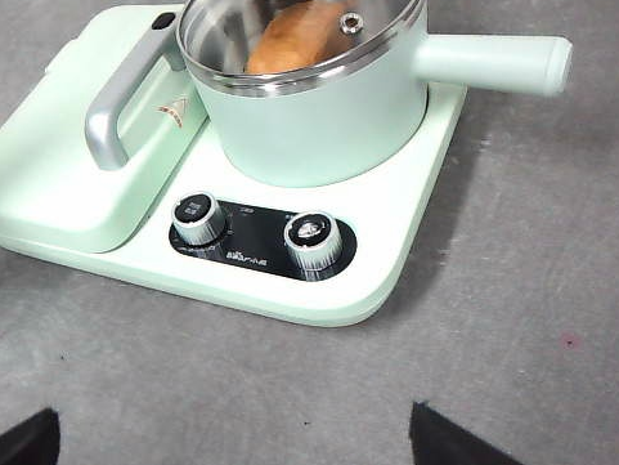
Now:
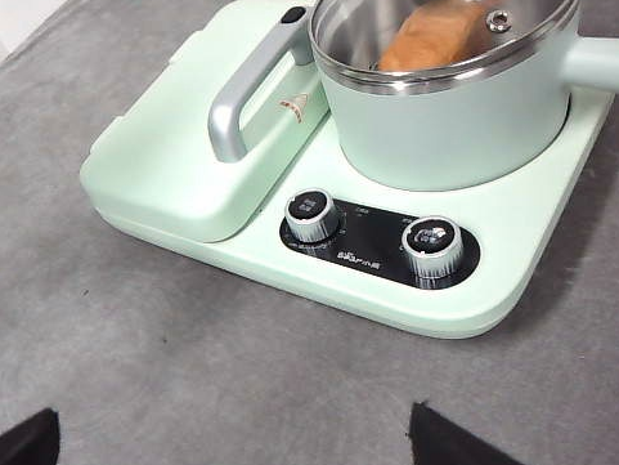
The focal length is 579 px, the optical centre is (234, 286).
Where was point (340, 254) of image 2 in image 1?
[229, 254]
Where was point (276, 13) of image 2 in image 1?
[146, 19]
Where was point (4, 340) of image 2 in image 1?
out of view
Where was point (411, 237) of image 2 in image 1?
[292, 232]
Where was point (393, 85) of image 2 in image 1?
[262, 87]
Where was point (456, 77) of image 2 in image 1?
[320, 77]
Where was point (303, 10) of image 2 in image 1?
[173, 16]
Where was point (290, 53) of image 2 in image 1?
[164, 58]
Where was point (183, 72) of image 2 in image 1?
[59, 82]
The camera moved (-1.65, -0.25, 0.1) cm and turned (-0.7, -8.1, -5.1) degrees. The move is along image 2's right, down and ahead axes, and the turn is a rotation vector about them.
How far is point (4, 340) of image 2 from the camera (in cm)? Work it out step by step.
Match in image 1: out of view, so can't triangulate
Depth by eye ≈ 53.0 cm
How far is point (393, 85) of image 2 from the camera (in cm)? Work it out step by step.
Match in image 1: (262, 87)
Lens distortion: small
Corrected for the turn = (262, 87) rotated by (0.7, 8.1, 5.1) degrees = (364, 82)
Disparity in x = 364 - 393 = -29 px
Pixels from centre = 364 - 234 = 130 px
Depth = (focal length · move right - pixels from centre · move ahead) / disparity = (579 · (-1.65) - 130 · 0.1) / (-29) = (-955.35 - 13) / (-29) = -968.35 / (-29) = 33.4 cm
